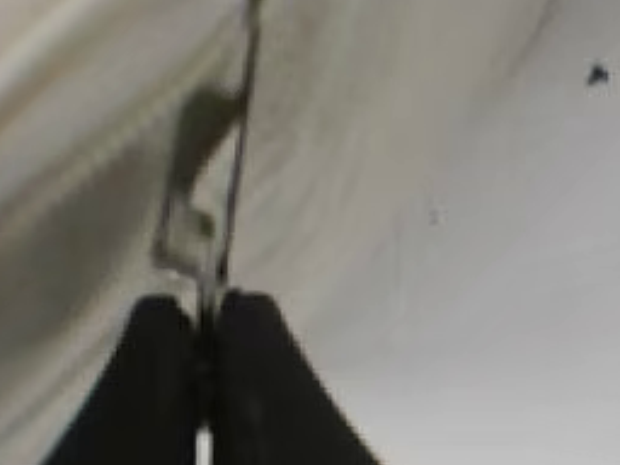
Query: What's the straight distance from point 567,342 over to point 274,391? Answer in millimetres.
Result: roughly 107 mm
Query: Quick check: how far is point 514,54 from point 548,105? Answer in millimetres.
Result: roughly 10 mm
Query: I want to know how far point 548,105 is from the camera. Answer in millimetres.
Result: roughly 196 mm
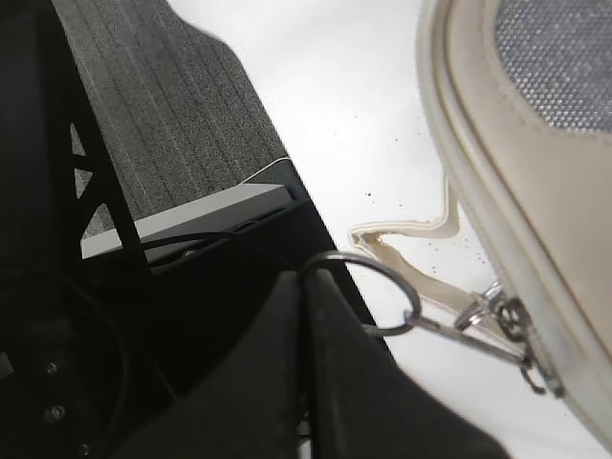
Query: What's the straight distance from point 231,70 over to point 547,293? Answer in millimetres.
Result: roughly 1184 mm
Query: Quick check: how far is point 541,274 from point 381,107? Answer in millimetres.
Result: roughly 163 mm
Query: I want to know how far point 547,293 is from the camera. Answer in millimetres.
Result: roughly 111 mm
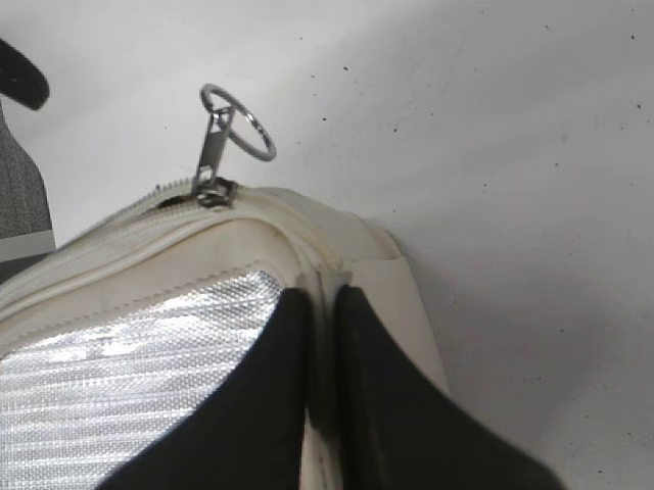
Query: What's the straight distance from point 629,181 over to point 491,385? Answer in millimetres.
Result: roughly 105 mm
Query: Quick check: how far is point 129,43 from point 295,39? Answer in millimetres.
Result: roughly 111 mm
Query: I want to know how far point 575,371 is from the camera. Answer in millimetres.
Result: roughly 213 mm
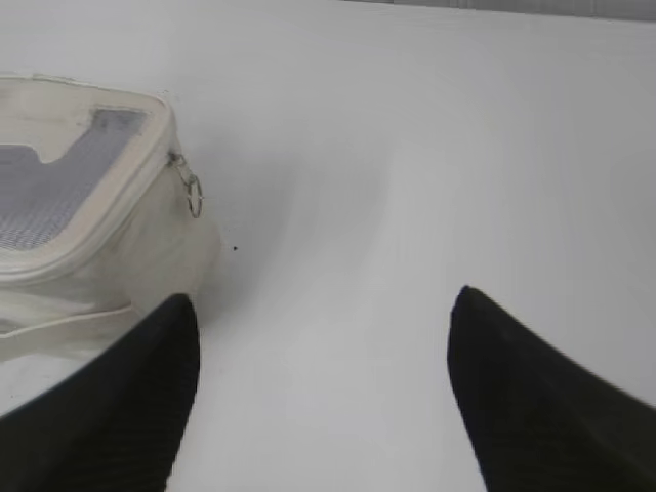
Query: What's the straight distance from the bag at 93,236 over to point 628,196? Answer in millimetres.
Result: roughly 406 mm
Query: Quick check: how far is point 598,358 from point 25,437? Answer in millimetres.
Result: roughly 367 mm
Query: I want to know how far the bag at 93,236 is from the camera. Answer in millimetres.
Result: roughly 257 mm
